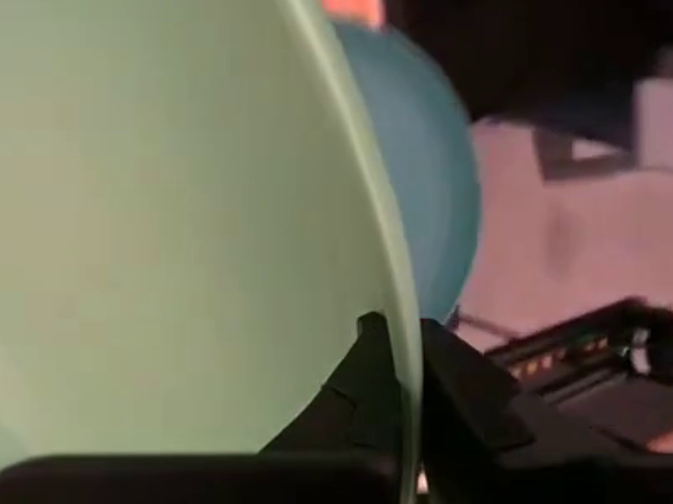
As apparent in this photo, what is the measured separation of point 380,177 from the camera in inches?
2.87

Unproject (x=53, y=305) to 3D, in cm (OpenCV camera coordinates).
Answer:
(-8.4, 1.6, 16.5)

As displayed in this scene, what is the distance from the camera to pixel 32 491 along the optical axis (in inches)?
1.41

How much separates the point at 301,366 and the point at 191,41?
0.244ft

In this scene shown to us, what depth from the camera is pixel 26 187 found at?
0.492ft

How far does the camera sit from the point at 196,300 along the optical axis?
0.467 ft

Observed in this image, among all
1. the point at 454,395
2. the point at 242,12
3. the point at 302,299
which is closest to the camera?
the point at 454,395

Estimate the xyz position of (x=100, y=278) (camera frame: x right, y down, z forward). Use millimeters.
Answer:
(-66, 8, 154)

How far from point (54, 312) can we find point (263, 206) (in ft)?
0.289

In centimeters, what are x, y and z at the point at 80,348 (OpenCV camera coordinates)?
(-7.7, 2.9, 16.7)

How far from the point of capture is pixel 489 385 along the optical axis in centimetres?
7.4

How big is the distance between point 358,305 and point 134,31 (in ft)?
0.239

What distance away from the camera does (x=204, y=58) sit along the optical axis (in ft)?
0.349

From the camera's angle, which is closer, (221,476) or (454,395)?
(221,476)

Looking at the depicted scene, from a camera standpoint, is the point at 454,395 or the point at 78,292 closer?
the point at 454,395

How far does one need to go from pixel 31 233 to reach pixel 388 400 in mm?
129

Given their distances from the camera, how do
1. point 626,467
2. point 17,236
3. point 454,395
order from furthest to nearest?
point 17,236, point 454,395, point 626,467

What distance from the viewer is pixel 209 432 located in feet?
0.498

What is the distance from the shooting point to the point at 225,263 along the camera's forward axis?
0.133m

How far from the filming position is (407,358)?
0.081 meters

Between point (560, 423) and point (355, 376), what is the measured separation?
0.028 metres

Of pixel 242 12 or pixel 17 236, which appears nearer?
pixel 242 12

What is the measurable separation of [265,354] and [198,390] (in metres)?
0.029
